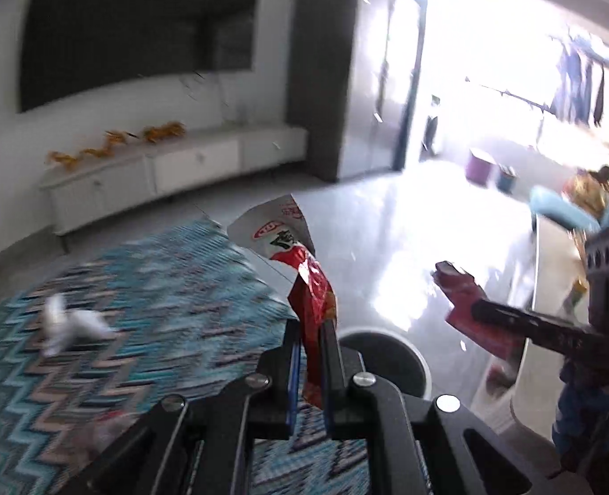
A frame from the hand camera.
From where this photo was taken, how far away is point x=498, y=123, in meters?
Roughly 2.74 m.
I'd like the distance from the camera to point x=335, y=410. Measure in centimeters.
Looks like 6 cm.
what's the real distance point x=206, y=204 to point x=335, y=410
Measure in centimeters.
They're about 168 cm apart.
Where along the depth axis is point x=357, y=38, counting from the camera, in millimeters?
Point x=357, y=38 sits about 1417 mm away.
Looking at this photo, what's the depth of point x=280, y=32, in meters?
Its depth is about 1.65 m.
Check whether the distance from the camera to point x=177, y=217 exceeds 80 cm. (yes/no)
Yes.
